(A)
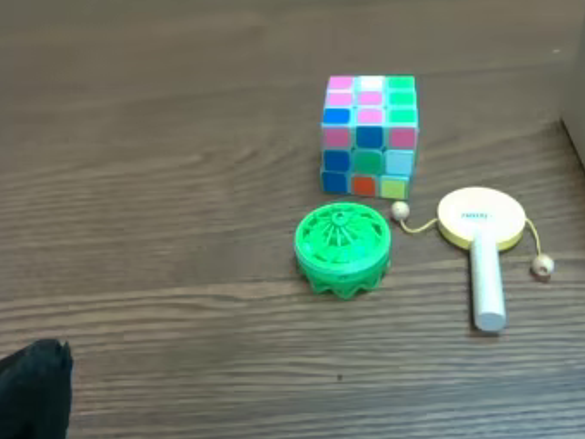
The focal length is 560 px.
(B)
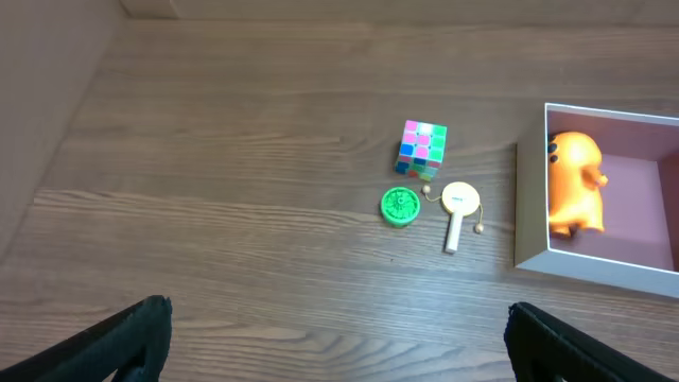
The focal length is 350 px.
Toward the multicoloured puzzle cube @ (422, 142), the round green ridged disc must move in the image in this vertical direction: up.
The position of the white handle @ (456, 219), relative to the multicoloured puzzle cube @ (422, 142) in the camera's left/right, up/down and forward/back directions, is 5 cm right, 10 cm down and 0 cm forward.
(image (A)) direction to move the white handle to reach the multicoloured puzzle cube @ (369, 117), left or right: left
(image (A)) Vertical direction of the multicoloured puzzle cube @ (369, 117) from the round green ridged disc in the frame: up
